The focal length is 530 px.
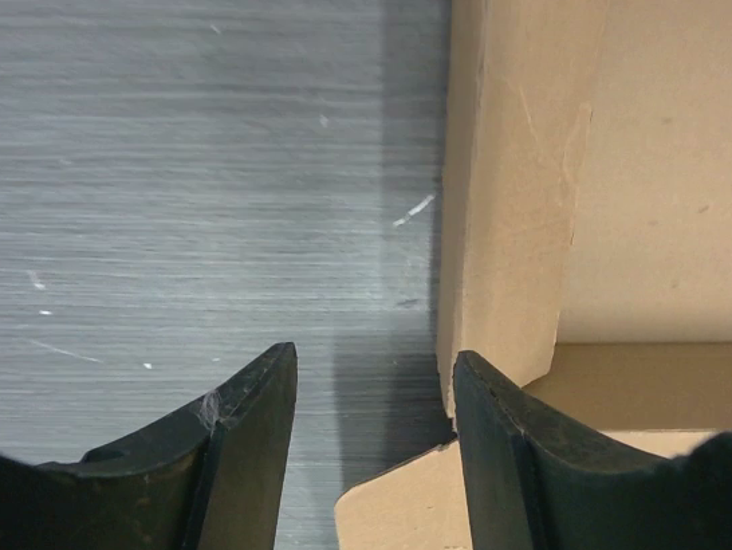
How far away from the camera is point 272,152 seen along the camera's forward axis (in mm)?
232

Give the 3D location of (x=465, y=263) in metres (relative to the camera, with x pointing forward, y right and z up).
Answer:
(0.186, 0.035, 0.004)

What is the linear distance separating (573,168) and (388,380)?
0.142 m

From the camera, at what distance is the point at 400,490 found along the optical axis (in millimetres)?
227

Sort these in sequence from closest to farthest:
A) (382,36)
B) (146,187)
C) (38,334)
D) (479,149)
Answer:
(479,149), (382,36), (146,187), (38,334)

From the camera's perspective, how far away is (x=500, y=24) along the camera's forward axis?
15.6 cm

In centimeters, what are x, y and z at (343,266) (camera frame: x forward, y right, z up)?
(25.1, -1.0, 0.4)

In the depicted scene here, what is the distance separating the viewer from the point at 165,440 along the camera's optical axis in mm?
80

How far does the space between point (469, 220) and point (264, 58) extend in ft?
0.364

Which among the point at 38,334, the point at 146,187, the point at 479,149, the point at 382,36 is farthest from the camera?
the point at 38,334

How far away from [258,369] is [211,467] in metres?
0.047

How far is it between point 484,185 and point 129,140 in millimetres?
156

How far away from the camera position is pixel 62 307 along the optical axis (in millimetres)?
263

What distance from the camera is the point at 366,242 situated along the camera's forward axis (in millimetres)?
246

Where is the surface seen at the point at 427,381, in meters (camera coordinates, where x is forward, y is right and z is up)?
(0.274, 0.032, -0.056)

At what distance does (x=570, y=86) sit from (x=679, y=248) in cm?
11.6

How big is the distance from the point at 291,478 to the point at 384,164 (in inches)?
7.35

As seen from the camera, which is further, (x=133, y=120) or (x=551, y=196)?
(x=133, y=120)

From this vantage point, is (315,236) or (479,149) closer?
(479,149)

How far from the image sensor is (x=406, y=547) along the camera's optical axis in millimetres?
264

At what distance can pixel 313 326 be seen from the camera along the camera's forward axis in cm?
26.3

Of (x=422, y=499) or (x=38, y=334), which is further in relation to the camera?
(x=38, y=334)

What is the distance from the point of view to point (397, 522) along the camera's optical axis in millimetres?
244
